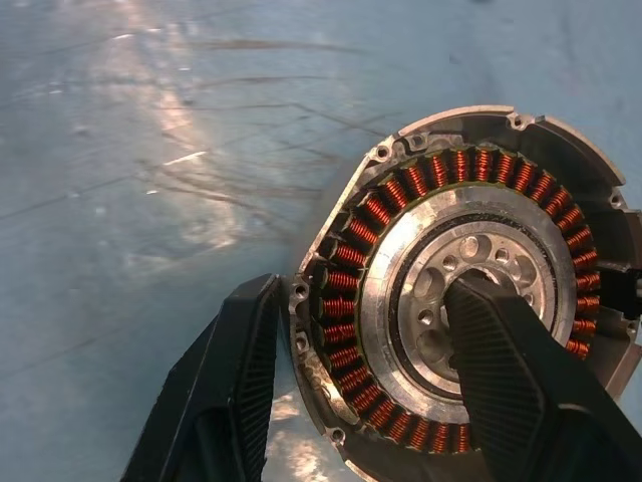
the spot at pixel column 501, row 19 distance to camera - 0.14 m.
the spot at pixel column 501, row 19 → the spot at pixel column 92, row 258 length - 0.16 m.
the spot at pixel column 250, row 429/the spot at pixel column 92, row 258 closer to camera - The spot at pixel column 250, row 429.
